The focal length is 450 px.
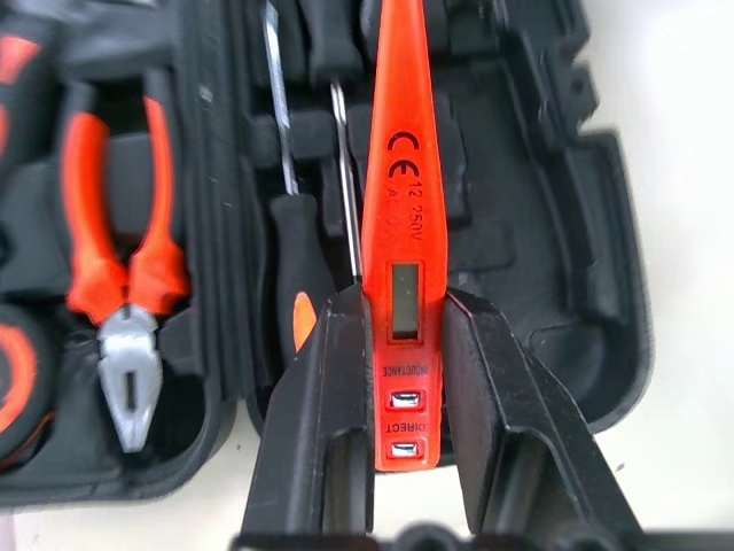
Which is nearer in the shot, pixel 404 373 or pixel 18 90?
pixel 404 373

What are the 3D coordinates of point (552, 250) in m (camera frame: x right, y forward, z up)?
(0.071, 0.172, 0.011)

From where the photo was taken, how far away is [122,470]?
15.9 cm

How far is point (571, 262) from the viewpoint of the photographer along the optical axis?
0.557 feet

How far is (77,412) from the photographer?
0.548 feet

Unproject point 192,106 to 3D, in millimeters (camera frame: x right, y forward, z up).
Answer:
(-68, 177, 68)

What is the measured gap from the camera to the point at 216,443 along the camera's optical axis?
161 millimetres

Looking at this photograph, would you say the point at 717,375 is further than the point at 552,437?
Yes

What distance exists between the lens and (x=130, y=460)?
16.1 cm

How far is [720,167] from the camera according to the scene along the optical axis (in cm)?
18.3

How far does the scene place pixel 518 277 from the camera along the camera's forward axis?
0.17 meters

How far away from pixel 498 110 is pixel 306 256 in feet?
0.32

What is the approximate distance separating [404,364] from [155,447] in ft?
0.38

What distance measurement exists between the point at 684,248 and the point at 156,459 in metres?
0.22

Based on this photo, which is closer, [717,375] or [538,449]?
[538,449]

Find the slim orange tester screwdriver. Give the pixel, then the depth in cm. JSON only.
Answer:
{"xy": [395, 218], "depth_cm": 8.6}

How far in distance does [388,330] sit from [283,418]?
35mm

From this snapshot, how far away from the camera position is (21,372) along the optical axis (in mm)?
167
